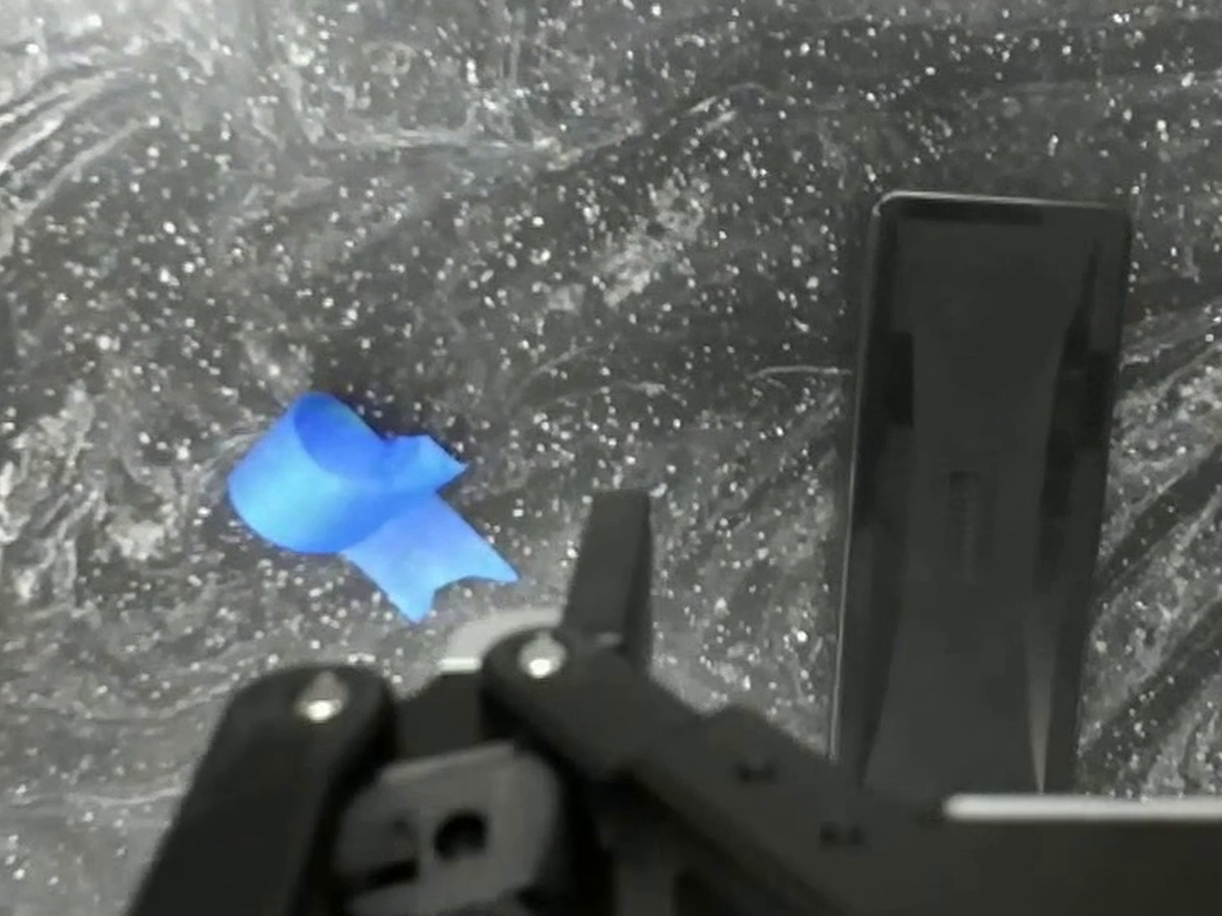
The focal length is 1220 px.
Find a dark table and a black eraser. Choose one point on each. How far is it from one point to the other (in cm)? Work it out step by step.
Dark table: pixel (607, 98), depth ≈ 24.5 cm
Black eraser: pixel (983, 429), depth ≈ 25.1 cm
Offset across the image ≈ 10.2 cm
Depth offset = 25.1 − 24.5 = 0.6 cm
Total distance = √(offset across the image² + depth offset²) = √(10.2² + 0.6²) = 10.2 cm
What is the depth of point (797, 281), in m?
0.25
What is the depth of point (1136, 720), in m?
0.26
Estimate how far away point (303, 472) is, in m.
0.23
